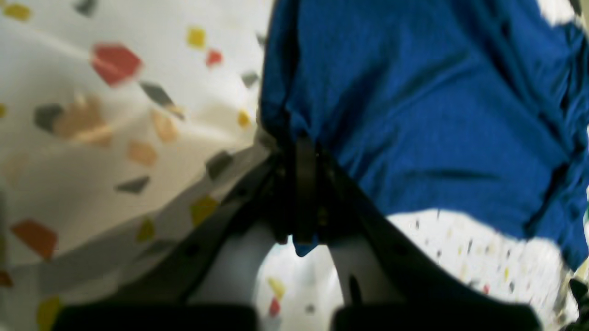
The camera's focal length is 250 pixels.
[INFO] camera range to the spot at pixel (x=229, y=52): 9.9 centimeters
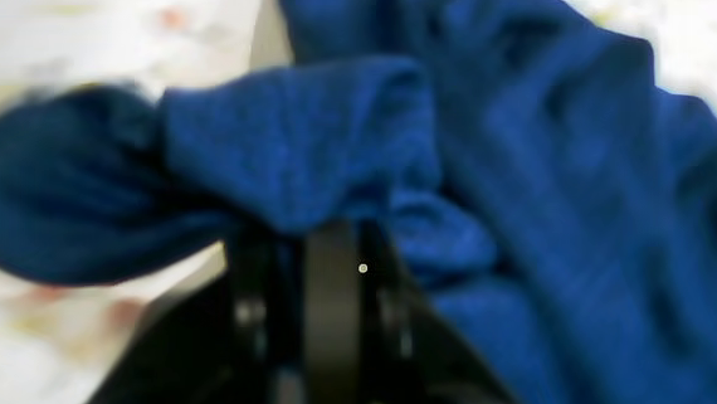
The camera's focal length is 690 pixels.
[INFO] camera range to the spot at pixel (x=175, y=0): 25.8 centimeters
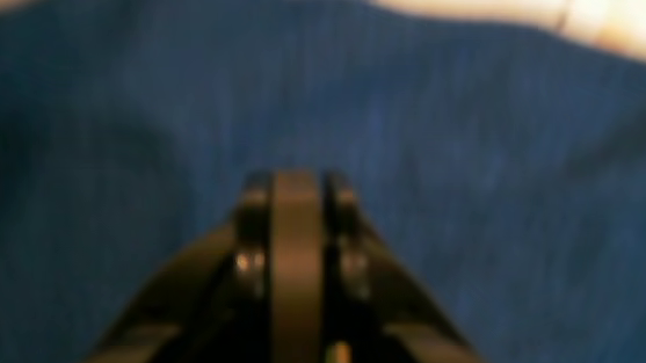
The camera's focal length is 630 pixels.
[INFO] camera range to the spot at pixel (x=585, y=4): 18.8 centimeters
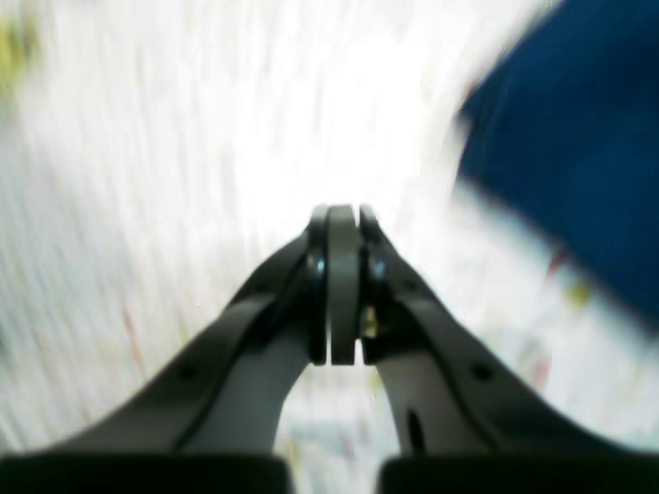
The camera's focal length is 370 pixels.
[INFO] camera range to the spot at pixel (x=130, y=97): 26.7 centimeters
